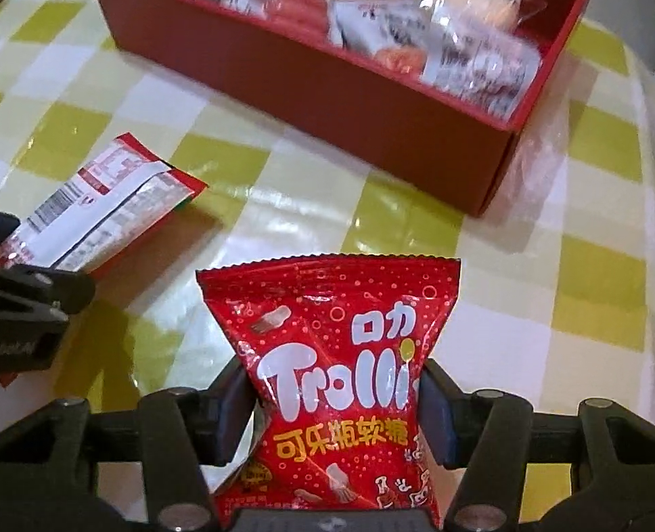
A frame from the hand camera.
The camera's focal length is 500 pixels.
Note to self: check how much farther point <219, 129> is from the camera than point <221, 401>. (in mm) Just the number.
172
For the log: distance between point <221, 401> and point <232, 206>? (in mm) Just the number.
162
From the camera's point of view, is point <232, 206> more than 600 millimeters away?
no
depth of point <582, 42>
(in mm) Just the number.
324
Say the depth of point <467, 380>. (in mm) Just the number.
213
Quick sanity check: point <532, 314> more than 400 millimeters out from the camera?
no
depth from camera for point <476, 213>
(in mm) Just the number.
245
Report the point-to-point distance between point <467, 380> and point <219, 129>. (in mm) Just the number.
191
